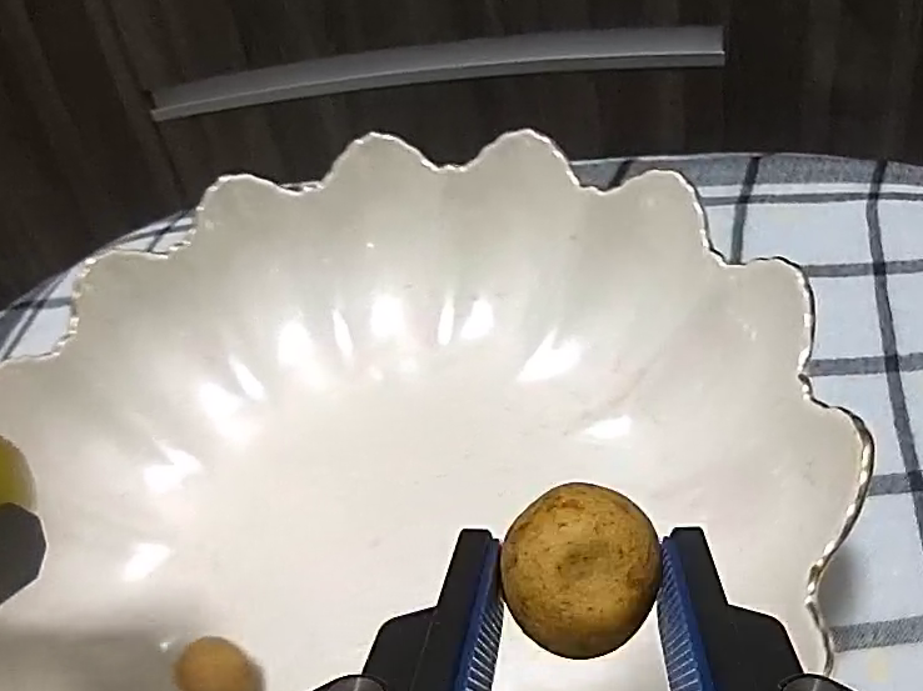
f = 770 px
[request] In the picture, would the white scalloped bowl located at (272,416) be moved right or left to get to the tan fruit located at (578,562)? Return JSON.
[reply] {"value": "right"}
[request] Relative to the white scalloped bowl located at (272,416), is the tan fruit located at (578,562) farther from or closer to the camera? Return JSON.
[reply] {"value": "closer"}
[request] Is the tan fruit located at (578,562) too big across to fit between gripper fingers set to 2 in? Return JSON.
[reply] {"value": false}
